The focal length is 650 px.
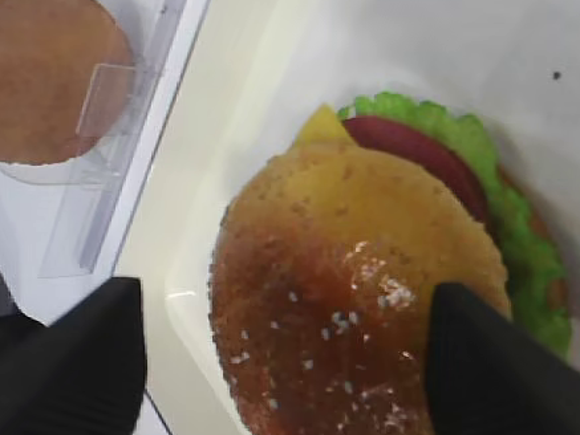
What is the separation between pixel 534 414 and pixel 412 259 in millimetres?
51

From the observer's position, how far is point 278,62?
0.255 m

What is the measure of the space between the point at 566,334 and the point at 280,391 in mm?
71

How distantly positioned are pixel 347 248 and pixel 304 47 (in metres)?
0.136

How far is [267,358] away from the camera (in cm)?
13.8

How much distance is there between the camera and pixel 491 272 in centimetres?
13.5

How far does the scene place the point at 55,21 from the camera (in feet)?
0.932

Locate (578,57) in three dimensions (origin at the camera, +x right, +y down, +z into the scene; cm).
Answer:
(7.7, -4.3, 17.1)

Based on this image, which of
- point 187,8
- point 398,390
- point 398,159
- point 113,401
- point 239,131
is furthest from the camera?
point 187,8

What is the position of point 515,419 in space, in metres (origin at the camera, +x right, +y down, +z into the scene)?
(0.028, 0.025, 0.084)

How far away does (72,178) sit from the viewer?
337mm

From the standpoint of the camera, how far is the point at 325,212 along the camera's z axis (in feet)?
0.437

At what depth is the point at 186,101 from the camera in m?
0.266

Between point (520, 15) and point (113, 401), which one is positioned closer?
point (113, 401)

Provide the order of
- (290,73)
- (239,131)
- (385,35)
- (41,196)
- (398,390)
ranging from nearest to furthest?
(398,390)
(385,35)
(290,73)
(239,131)
(41,196)

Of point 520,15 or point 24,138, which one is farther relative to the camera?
point 24,138

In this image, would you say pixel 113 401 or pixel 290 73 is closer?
pixel 113 401

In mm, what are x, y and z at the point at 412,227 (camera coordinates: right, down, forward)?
(24, 2, 129)

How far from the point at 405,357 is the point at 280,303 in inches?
1.08

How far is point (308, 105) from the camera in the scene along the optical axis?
0.245 metres

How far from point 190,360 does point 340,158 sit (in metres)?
0.192

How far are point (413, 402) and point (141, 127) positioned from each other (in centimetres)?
24.4

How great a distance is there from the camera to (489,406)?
0.094 meters
